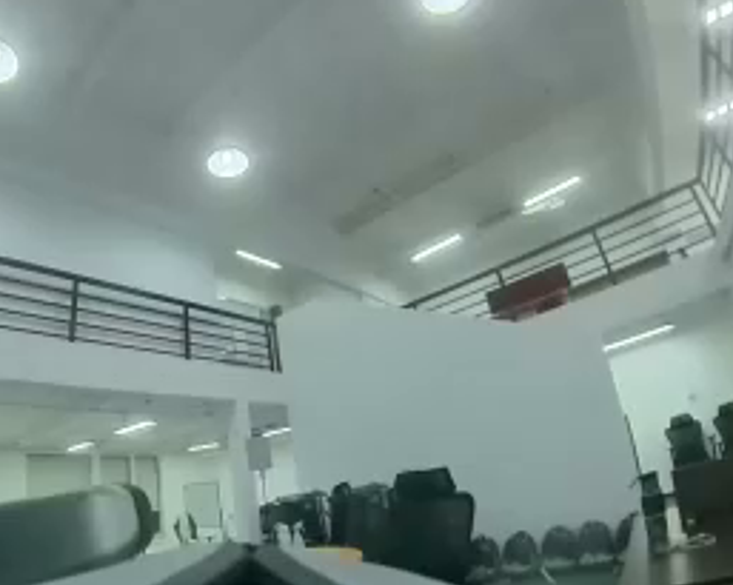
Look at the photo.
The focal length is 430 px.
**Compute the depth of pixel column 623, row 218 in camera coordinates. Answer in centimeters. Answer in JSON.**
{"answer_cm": 564.9}

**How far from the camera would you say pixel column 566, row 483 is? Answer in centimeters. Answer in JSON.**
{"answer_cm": 382.6}

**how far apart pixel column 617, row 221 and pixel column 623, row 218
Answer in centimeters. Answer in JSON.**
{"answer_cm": 11.8}

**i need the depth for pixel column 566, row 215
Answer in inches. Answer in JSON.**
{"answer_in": 363.6}

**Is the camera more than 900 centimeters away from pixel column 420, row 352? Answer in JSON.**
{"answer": false}

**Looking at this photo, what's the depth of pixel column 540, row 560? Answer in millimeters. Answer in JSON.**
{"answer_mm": 3582}

